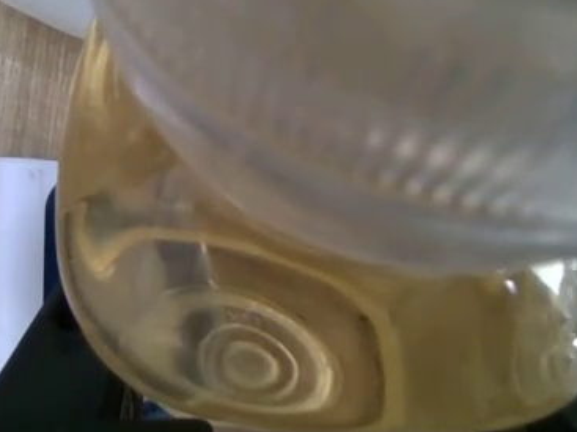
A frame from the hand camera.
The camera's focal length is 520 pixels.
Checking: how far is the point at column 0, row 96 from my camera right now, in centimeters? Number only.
17.6
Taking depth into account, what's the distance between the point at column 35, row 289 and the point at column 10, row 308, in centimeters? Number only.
0.8
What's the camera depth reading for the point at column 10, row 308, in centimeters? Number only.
12.8
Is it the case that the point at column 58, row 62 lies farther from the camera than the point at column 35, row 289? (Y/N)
Y
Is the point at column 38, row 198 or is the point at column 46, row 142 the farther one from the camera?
point at column 46, row 142
